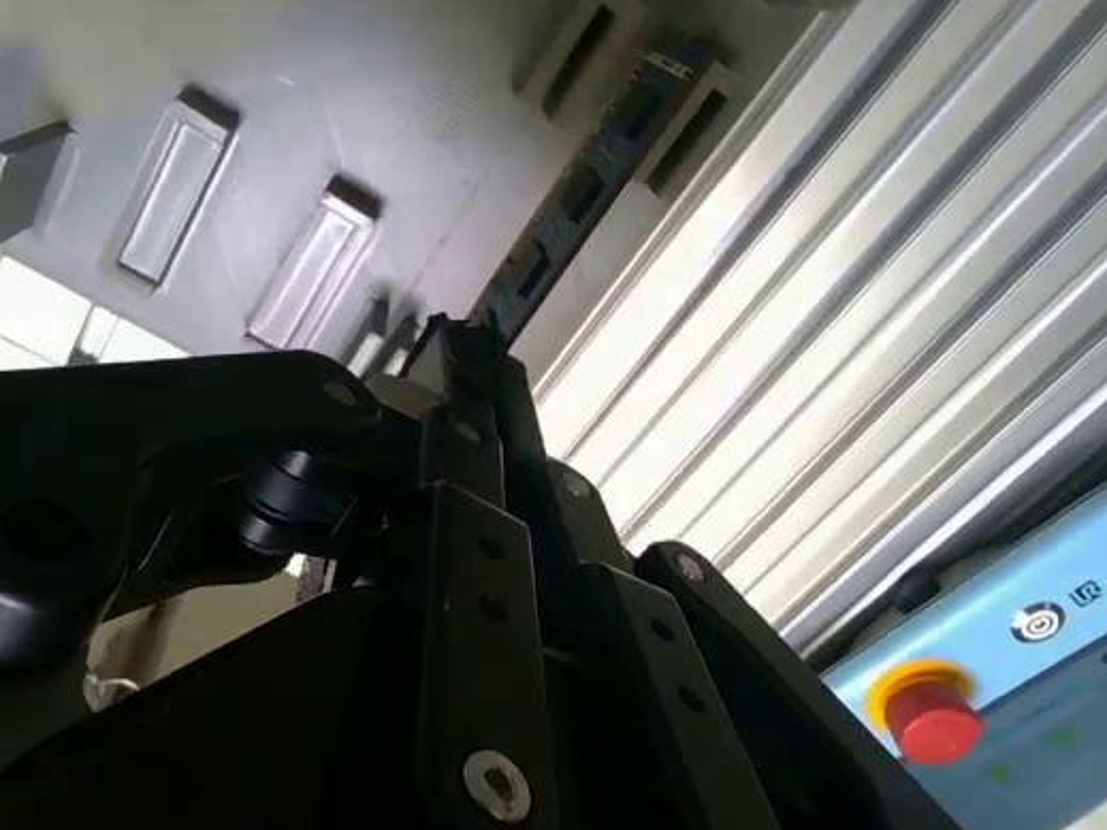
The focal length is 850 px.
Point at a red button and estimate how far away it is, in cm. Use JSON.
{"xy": [935, 726], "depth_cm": 28.9}
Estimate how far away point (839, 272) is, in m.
0.266
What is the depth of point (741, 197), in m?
0.256
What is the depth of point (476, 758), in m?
0.064
